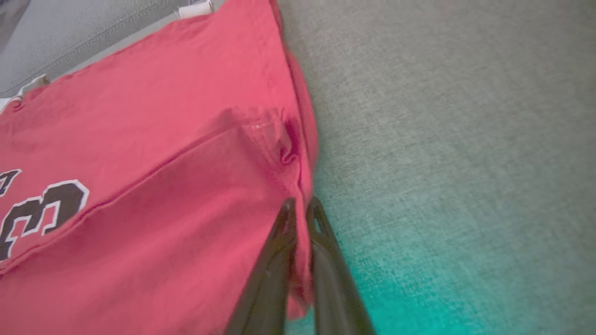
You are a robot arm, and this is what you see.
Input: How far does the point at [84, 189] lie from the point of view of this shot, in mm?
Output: Around 130 millimeters.
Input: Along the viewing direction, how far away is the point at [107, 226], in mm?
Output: 104 millimeters from the camera.
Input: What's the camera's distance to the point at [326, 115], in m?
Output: Estimated at 0.122 meters.
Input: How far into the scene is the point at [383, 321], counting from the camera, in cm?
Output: 8.5 centimeters, roughly.
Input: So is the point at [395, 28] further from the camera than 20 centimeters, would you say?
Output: No.
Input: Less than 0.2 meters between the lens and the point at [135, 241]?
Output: Yes.
